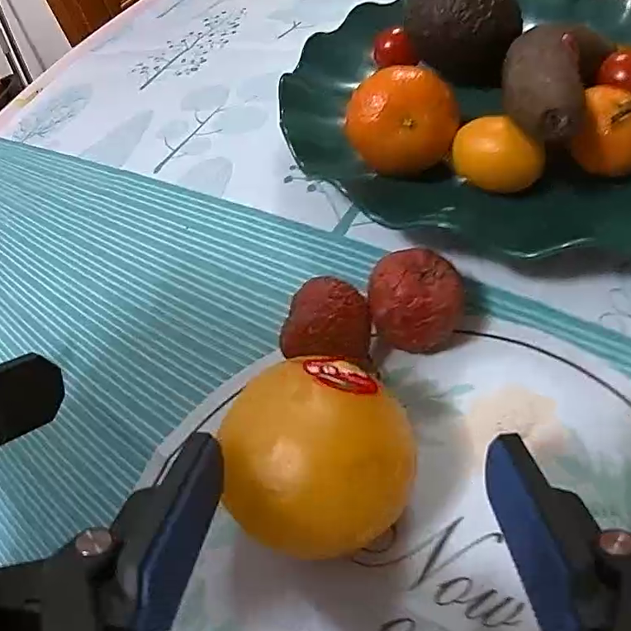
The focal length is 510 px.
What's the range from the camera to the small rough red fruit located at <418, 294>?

about 6.0 in

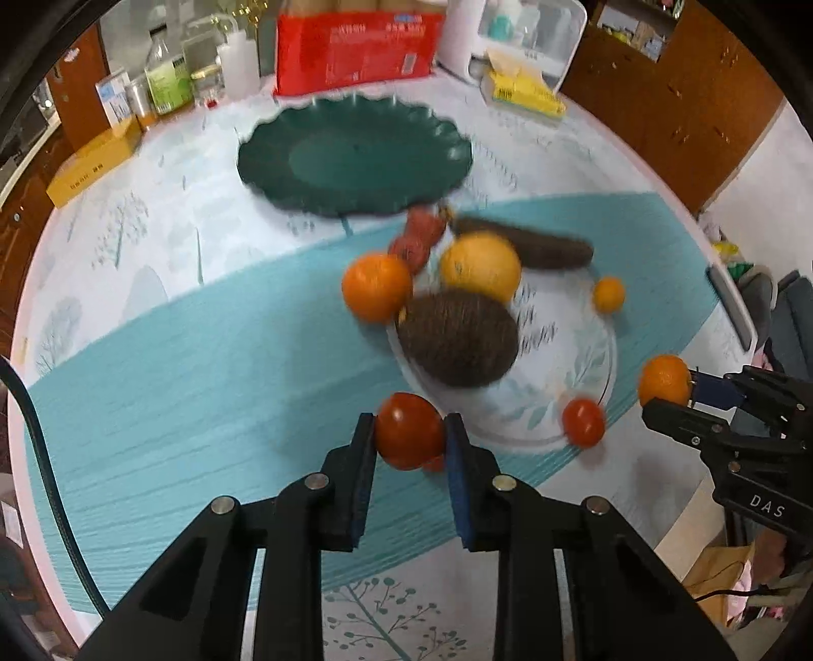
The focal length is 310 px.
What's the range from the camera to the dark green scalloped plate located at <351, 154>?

about 10.9 in

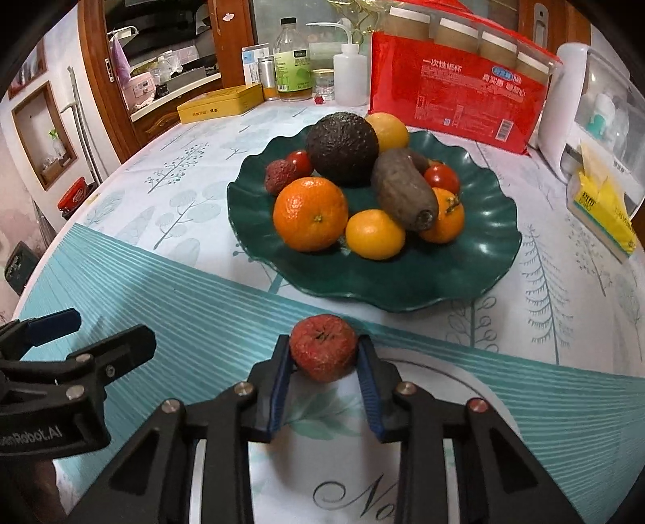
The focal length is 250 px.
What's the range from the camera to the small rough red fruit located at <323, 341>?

about 4.1 in

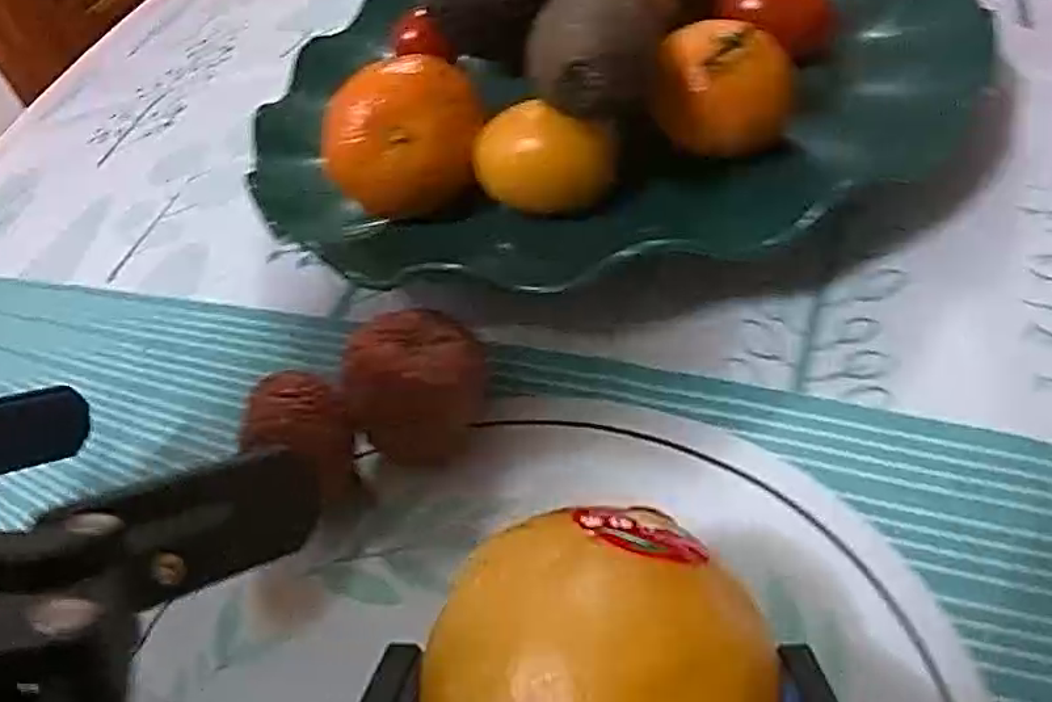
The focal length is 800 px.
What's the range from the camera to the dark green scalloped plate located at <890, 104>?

about 7.7 in

